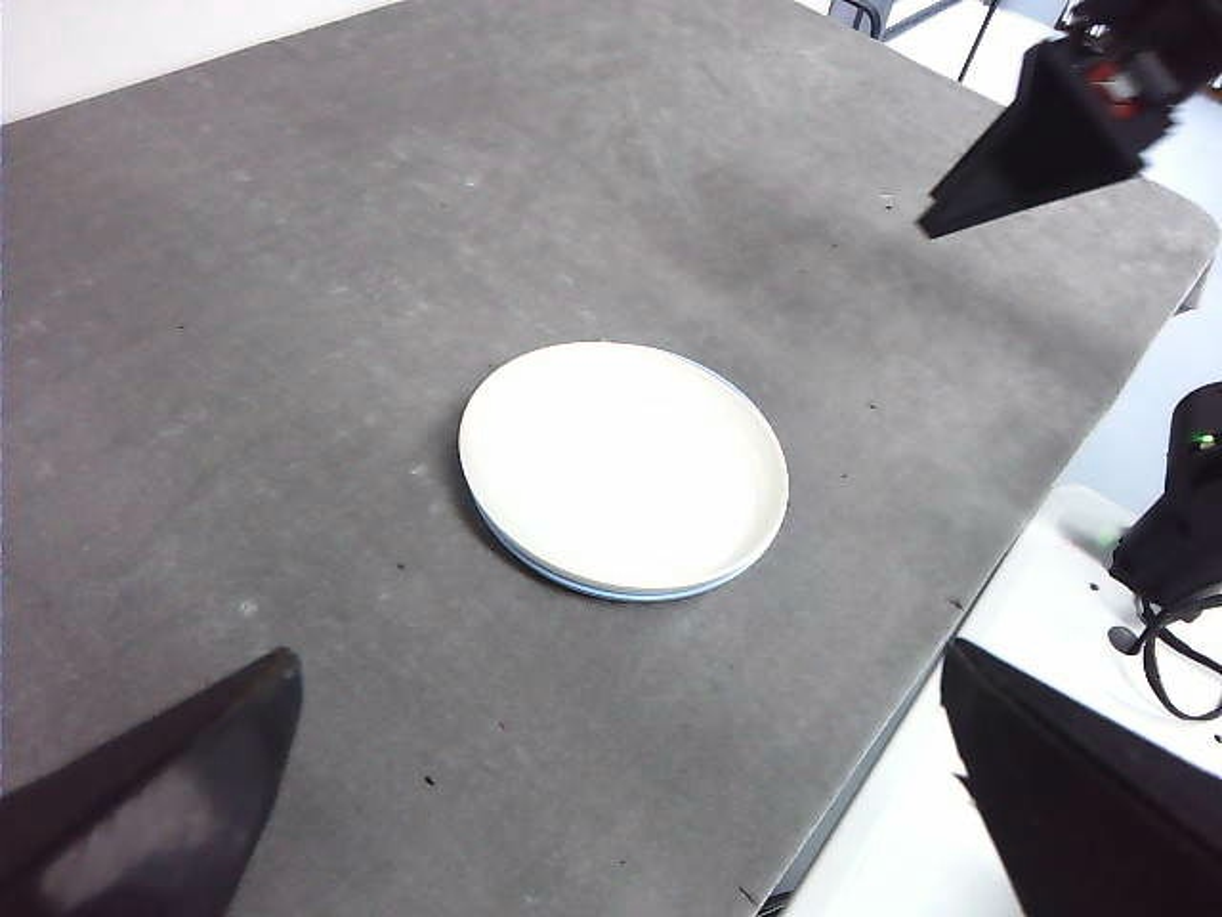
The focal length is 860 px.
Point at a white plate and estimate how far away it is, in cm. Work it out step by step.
Position in the image: (621, 467)
Edges: (464, 470), (785, 470)
Size in pixels = 785 - 464 = 321 px
True size ≈ 19.8 cm
Depth = focal length × true size / size in pixels = 860 × 19.8 / 321 = 53.0 cm
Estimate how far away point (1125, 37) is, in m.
0.384
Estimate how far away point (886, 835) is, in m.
0.436
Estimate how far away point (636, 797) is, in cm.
42.9
